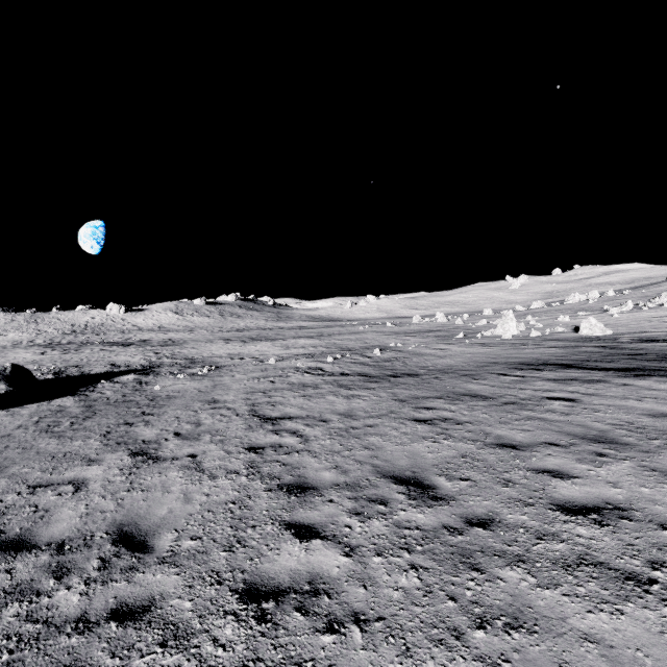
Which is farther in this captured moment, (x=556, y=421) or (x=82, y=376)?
(x=82, y=376)

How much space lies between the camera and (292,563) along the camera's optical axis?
3877mm

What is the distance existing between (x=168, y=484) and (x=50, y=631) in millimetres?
2881

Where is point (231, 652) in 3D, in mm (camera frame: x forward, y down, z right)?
(2877, 2756, -877)

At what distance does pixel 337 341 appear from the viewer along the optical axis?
31.8 m

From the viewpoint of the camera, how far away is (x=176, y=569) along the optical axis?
3924 mm

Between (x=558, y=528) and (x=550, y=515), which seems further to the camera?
(x=550, y=515)

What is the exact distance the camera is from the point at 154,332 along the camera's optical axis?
56844 mm

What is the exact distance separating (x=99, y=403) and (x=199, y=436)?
340 inches

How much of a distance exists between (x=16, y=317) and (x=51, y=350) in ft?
136

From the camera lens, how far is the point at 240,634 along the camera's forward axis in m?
3.04

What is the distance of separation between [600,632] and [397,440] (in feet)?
14.9

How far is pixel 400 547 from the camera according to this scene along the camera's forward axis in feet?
13.1

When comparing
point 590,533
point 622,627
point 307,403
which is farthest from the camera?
point 307,403

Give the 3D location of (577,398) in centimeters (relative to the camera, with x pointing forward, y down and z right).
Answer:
(927, 181, 680)

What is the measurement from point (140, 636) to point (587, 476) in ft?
20.4

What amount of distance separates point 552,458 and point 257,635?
18.0 feet

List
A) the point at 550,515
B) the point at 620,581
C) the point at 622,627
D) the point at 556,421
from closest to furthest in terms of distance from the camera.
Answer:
1. the point at 622,627
2. the point at 620,581
3. the point at 550,515
4. the point at 556,421

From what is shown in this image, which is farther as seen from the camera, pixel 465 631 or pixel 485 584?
pixel 485 584

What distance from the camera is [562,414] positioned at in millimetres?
8133

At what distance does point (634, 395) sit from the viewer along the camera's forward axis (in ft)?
30.1

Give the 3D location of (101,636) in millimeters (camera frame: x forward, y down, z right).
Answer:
(3141, 2851, -2184)

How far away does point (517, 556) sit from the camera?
3729 millimetres
